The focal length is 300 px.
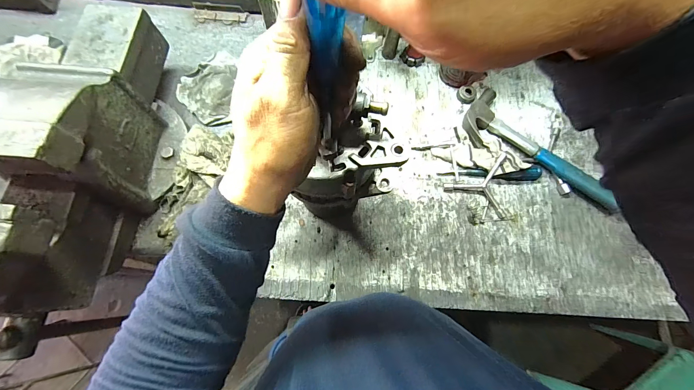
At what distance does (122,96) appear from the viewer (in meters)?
0.483

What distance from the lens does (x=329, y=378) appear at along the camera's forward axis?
262 mm

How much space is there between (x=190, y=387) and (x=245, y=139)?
0.197 meters

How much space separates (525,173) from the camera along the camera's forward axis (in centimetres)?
55.8

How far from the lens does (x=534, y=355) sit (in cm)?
138.8

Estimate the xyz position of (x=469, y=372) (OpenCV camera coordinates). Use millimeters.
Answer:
(99, 144, 245)

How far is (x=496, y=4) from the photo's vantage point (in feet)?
0.298

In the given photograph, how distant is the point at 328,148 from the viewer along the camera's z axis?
0.971ft

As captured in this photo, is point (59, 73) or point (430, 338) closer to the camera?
point (430, 338)

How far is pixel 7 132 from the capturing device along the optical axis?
1.103 ft

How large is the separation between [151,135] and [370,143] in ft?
1.500

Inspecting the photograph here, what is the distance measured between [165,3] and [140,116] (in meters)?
0.392

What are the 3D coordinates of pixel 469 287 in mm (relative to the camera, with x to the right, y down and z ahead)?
(216, 164, 536)

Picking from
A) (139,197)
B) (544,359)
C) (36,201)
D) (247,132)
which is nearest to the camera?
(247,132)

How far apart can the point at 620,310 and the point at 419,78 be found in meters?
0.575

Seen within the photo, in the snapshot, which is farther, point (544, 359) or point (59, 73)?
point (544, 359)

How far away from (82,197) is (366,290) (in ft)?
1.528

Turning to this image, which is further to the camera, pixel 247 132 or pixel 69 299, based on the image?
pixel 69 299

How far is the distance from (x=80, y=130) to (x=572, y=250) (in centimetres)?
79.7

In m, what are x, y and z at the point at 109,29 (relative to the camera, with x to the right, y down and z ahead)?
(-0.414, -0.287, 0.526)

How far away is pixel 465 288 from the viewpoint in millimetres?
535

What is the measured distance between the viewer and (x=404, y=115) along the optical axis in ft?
2.065

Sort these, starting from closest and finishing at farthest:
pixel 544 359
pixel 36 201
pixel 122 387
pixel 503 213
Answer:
pixel 122 387 < pixel 36 201 < pixel 503 213 < pixel 544 359
